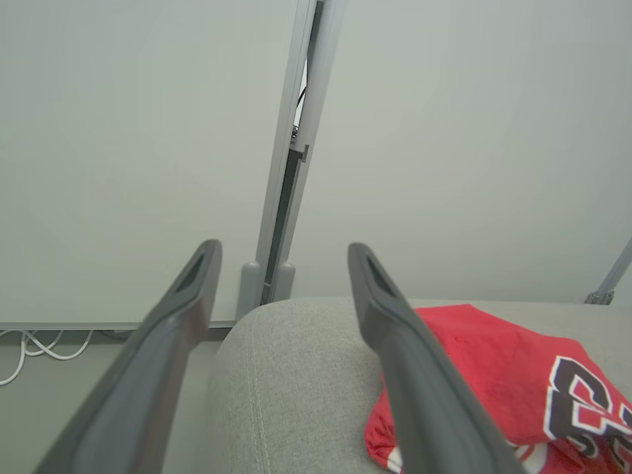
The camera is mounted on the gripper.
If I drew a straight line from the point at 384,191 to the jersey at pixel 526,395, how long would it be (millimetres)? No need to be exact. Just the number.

547

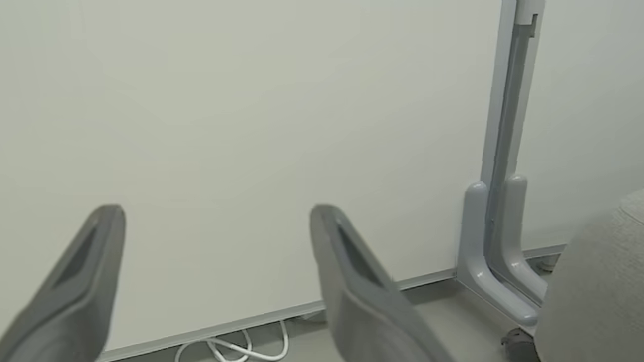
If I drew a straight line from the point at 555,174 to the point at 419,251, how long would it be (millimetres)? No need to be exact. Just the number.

288

